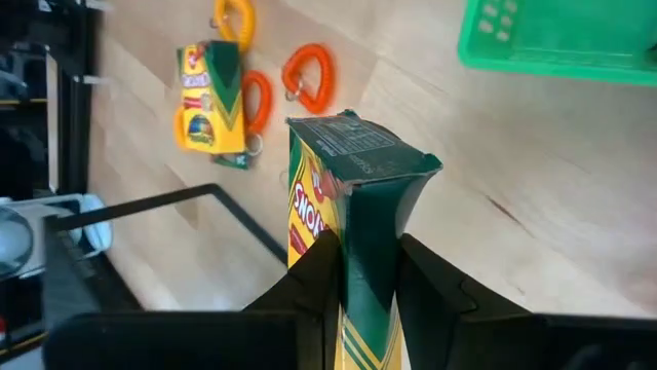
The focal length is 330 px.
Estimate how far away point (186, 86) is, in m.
0.315
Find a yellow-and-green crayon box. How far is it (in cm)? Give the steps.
Pixel: (208, 122)
Endpoints: (204, 42), (211, 152)
Span in the image = √((211 - 204)² + (152 - 42)²) = 110 px
True span ≈ 9.7 cm
Distance = focal length · true span / span in the image = 330 · 9.7 / 110 = 29.1 cm
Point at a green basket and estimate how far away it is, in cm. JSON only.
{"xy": [578, 39], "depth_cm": 17.1}
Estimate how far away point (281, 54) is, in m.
0.287
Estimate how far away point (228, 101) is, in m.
0.300
